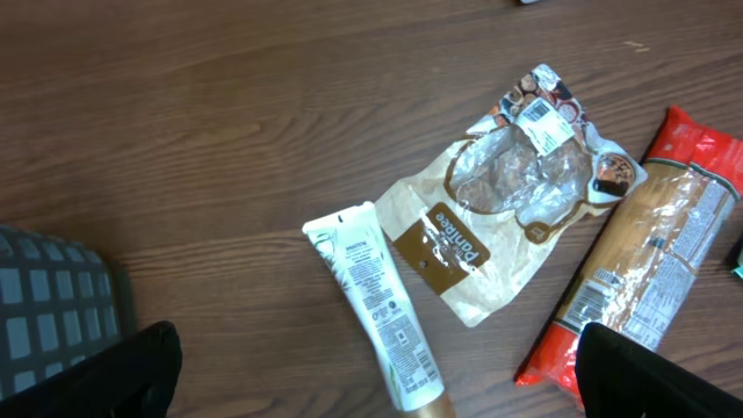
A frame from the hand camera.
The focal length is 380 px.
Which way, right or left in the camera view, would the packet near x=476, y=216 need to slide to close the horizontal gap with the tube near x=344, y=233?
left
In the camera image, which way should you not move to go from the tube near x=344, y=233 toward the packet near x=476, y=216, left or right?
left
